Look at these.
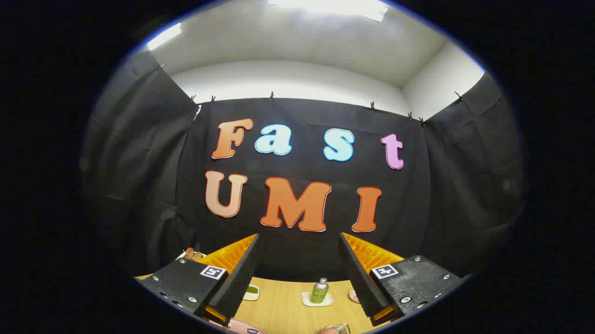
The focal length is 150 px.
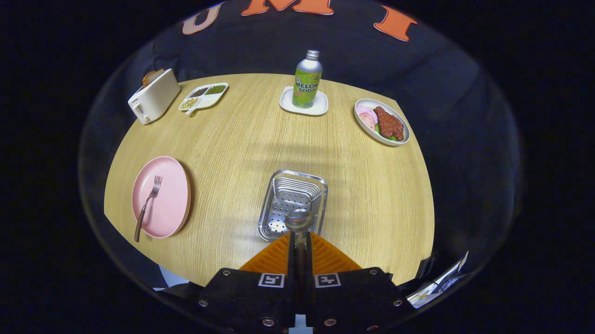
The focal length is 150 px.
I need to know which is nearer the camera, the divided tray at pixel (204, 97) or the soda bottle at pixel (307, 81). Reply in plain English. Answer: Comparing the divided tray at pixel (204, 97) and the soda bottle at pixel (307, 81), the smaller distance from the camera belongs to the soda bottle.
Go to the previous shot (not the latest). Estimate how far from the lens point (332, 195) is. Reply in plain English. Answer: Point (332, 195) appears at a camera distance of 32.2 inches.
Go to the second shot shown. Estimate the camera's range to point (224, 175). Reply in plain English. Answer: The camera depth at point (224, 175) is 11.2 inches.
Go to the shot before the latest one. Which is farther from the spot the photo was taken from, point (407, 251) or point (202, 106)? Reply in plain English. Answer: When point (407, 251) and point (202, 106) are compared by camera distance, the farther is point (202, 106).
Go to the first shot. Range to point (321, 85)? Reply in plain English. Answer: Point (321, 85) sits 54.8 inches from the camera.
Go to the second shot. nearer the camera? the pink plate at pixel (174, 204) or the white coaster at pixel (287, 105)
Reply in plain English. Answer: Looking at the pink plate at pixel (174, 204) and the white coaster at pixel (287, 105), the camera sits closer to the pink plate.
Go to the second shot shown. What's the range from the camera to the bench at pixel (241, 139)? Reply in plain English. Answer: The bench at pixel (241, 139) sits 12.9 inches from the camera.
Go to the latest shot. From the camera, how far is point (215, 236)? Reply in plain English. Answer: The distance from the camera to point (215, 236) is 9.0 inches.
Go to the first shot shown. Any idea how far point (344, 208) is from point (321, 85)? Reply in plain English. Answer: The straight-line distance between point (344, 208) and point (321, 85) is 57.4 inches.
